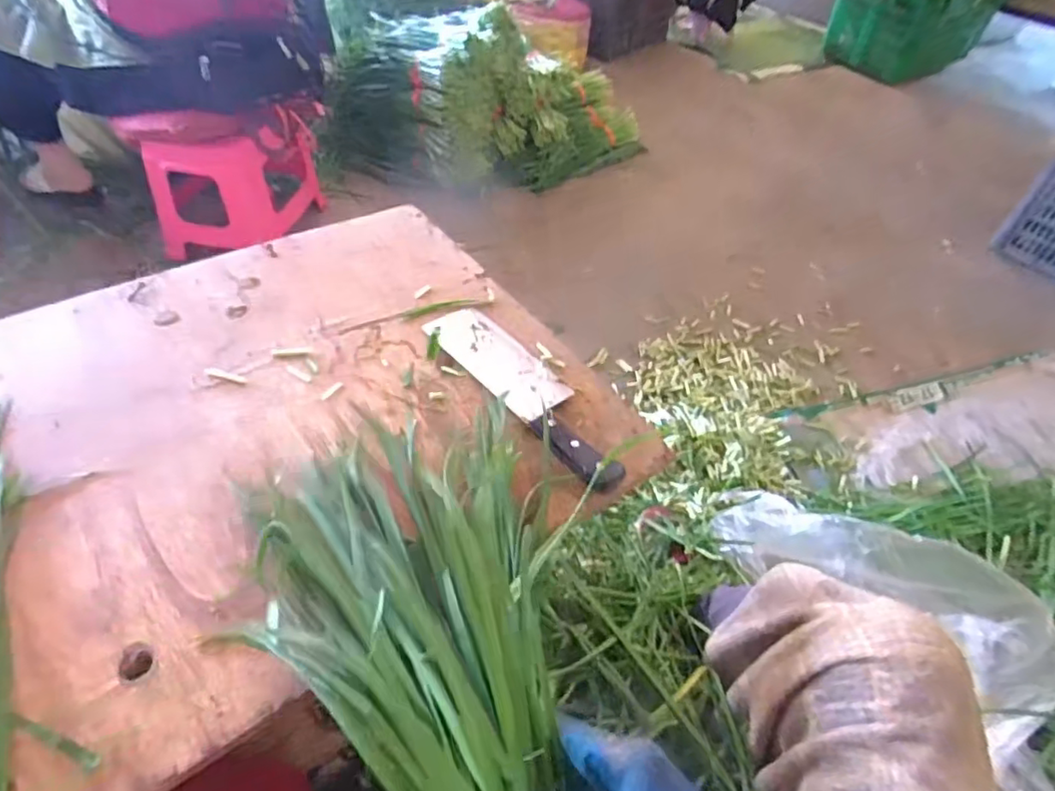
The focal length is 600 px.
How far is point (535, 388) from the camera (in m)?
0.588
